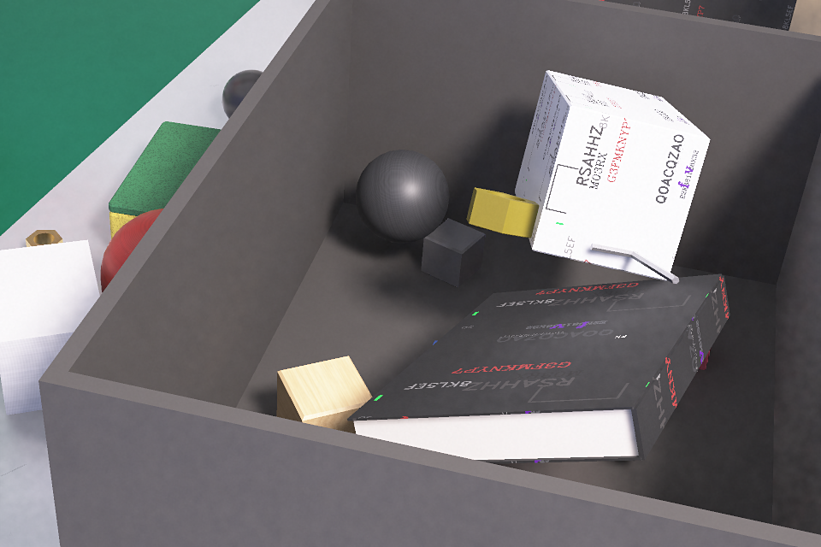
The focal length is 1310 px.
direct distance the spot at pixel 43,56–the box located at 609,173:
2.29 m
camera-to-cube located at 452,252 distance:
0.79 m
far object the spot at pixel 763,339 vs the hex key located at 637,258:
the spot at pixel 763,339
